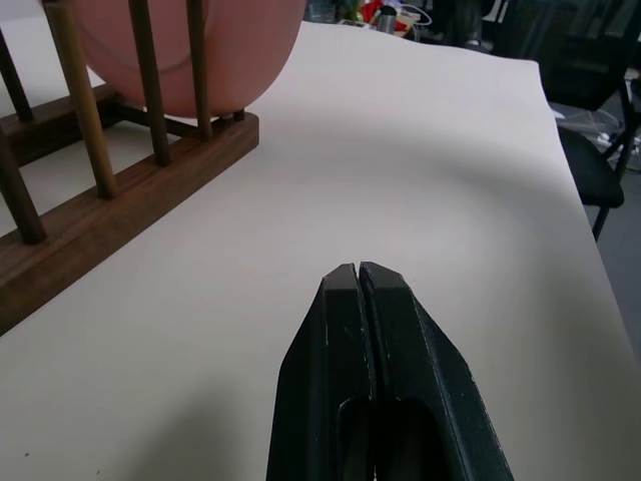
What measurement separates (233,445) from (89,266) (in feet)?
0.330

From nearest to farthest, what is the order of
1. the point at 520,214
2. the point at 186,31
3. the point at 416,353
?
the point at 416,353 → the point at 186,31 → the point at 520,214

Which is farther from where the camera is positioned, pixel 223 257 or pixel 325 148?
pixel 325 148

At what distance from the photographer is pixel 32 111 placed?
0.746ft

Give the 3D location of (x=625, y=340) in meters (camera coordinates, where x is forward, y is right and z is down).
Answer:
(0.176, 0.138, 0.045)

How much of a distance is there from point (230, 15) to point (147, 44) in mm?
46

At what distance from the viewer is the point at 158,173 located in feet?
0.653

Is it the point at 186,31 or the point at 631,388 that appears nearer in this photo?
the point at 631,388

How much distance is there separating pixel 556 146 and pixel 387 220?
0.222 m

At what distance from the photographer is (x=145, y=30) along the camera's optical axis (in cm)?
16.6

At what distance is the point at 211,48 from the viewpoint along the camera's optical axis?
0.668ft

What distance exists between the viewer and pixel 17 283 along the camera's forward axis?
137 millimetres

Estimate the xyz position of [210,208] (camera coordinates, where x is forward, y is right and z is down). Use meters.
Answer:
(0.214, -0.059, -0.018)

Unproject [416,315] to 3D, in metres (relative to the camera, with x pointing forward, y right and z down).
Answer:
(0.073, 0.018, 0.014)

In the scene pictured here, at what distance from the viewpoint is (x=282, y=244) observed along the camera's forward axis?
0.647 feet

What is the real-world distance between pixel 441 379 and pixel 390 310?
0.016 m

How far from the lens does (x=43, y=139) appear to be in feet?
0.753

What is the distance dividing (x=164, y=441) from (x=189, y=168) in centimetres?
14.0

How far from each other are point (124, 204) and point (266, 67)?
110 millimetres

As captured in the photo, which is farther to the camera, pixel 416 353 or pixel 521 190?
pixel 521 190

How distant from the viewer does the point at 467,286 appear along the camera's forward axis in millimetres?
189

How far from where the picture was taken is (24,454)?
0.111 meters

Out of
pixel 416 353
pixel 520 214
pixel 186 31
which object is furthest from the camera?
pixel 520 214
